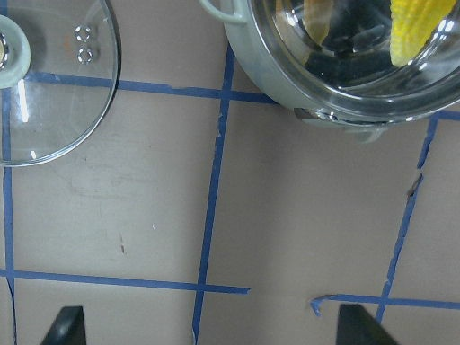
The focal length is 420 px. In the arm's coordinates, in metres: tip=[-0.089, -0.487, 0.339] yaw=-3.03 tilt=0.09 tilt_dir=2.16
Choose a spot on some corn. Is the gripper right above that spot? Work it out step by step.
Corn: pixel (317, 22)
Where the gripper would land: (184, 165)
Gap right in the image ≈ 0.132 m
Gap up in the image ≈ 0.144 m
Image right, in the arm's axes = (cos(yaw), sin(yaw)) = (cos(-3.03), sin(-3.03)) = (-0.994, -0.111)
Image up, in the arm's axes = (-sin(yaw), cos(yaw)) = (0.111, -0.994)
Move = gap right * image right + gap up * image up = 0.132 * (-0.994, -0.111) + 0.144 * (0.111, -0.994) = (-0.115, -0.158) m
New position = tip + move = (-0.089, -0.487) + (-0.115, -0.158) = (-0.204, -0.645) m
Length of the move = sqrt((-0.115)^2 + (-0.158)^2) = 0.195 m
Lined up (within 0.02 m)? 0.195 >= 0.02, so no
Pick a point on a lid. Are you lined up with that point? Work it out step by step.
Lid: pixel (9, 80)
Where the gripper would land: (184, 165)
Gap right in the image ≈ -0.173 m
Gap up in the image ≈ 0.097 m
Image right, in the arm's axes = (cos(yaw), sin(yaw)) = (cos(-3.03), sin(-3.03)) = (-0.994, -0.111)
Image up, in the arm's axes = (-sin(yaw), cos(yaw)) = (0.111, -0.994)
Move = gap right * image right + gap up * image up = -0.173 * (-0.994, -0.111) + 0.097 * (0.111, -0.994) = (0.183, -0.077) m
New position = tip + move = (-0.089, -0.487) + (0.183, -0.077) = (0.094, -0.564) m
Length of the move = sqrt(0.183^2 + (-0.077)^2) = 0.199 m
Lined up (within 0.02 m)? 0.199 >= 0.02, so no
